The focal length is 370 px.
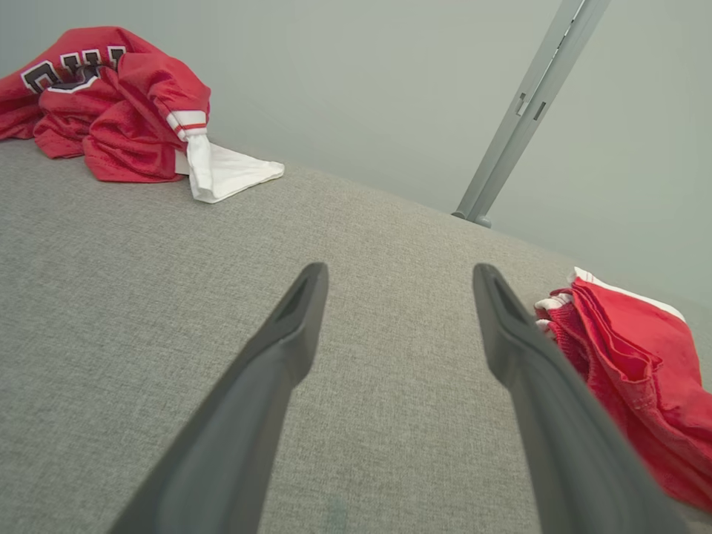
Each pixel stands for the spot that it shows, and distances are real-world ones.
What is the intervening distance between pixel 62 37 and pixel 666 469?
541 mm

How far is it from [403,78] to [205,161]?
478 mm

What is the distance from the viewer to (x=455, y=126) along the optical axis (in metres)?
0.673

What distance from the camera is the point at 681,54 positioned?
55.3 cm

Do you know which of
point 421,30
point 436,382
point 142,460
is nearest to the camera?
point 142,460

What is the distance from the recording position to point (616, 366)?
8.30 inches

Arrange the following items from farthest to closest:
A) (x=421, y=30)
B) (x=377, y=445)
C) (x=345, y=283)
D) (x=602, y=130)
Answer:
(x=602, y=130) → (x=421, y=30) → (x=345, y=283) → (x=377, y=445)

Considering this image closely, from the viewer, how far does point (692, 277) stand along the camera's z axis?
2.647 ft

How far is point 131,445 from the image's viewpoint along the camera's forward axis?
0.166m

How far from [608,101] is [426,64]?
35.0 cm

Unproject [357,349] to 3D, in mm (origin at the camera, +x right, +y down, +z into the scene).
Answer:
(2, 52, 232)

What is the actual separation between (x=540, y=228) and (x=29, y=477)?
86.0 centimetres

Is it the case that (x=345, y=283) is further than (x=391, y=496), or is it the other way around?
(x=345, y=283)

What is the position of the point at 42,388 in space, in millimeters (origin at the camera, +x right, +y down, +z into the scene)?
(-142, 55, 173)

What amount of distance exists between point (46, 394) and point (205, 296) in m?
0.087

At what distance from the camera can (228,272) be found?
252 millimetres

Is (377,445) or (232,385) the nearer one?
(232,385)

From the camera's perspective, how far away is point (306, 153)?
74.0 cm

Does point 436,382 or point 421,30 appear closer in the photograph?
point 436,382

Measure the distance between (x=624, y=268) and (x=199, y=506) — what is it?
101.1cm

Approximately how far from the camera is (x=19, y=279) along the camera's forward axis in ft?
0.687

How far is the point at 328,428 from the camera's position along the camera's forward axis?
0.191 meters

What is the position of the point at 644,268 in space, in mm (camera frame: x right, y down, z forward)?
(703, 4, 808)
